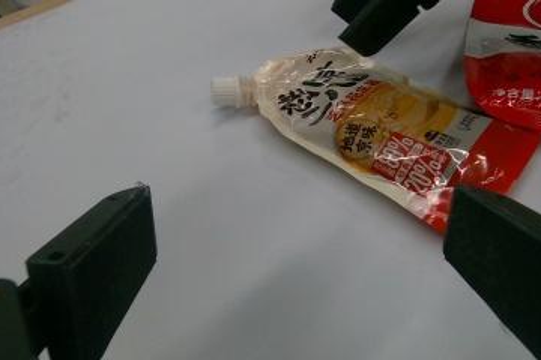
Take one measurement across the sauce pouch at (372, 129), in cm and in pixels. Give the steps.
Real size ≈ 15.8 cm
Edges: (252, 76), (507, 190)
Size in pixels = √((507 - 252)² + (190 - 76)²) = 279 px
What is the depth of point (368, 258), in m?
0.15
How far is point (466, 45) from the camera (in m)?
0.21
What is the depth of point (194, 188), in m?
0.18
